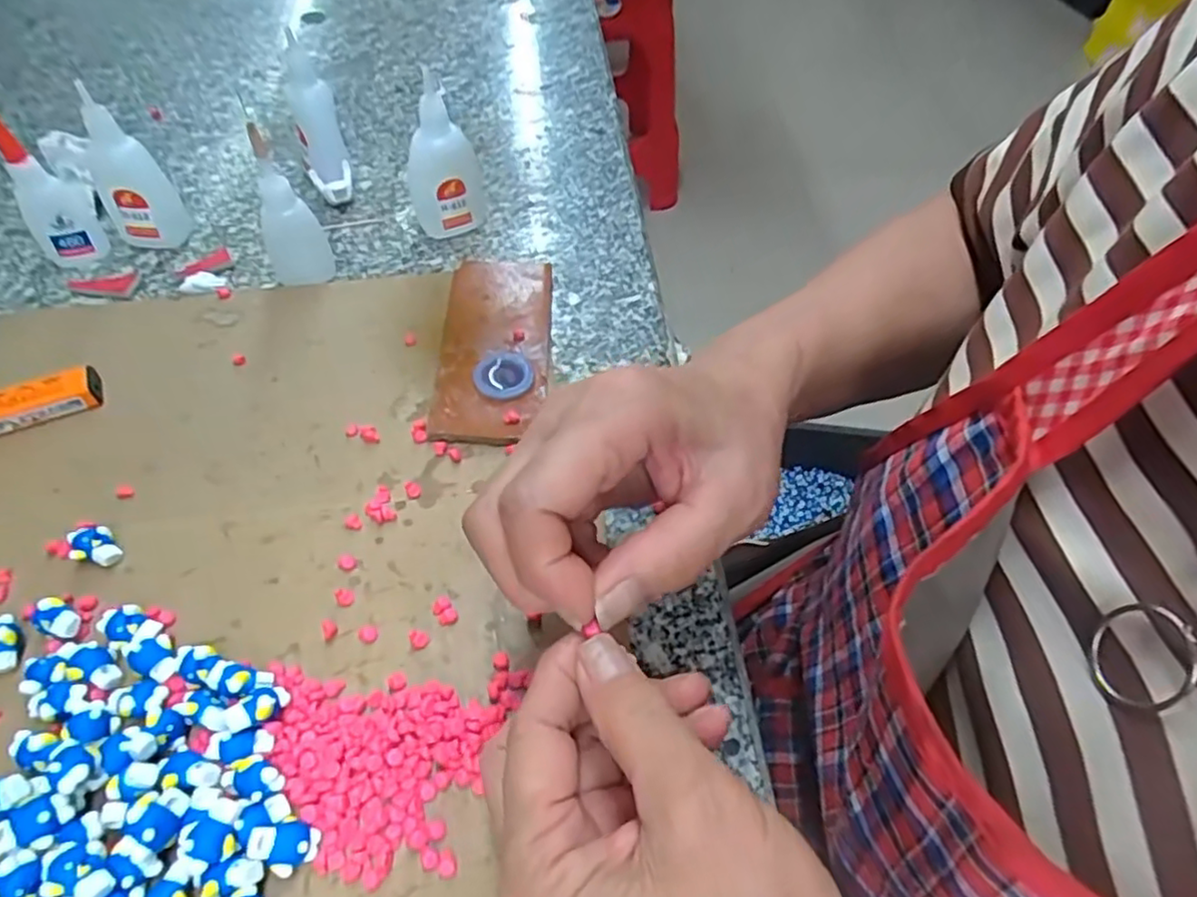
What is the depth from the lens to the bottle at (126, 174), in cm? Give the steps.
Edge pixels: (78, 79), (167, 248)
Physical size across the line of sight ≈ 11.4 cm
Size in pixels = √((167 - 78)² + (248 - 79)²) = 191 px
Focal length ≈ 660 px
Depth = focal length · physical size / size in pixels = 660 · 11.4 / 191 = 39.4 cm
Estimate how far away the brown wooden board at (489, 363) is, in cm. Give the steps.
Edge pixels: (505, 262), (482, 443)
Physical size across the line of sight ≈ 10.0 cm
Size in pixels = √((505 - 482)² + (443 - 262)²) = 182 px
Depth = focal length · physical size / size in pixels = 660 · 10.0 / 182 = 36.3 cm
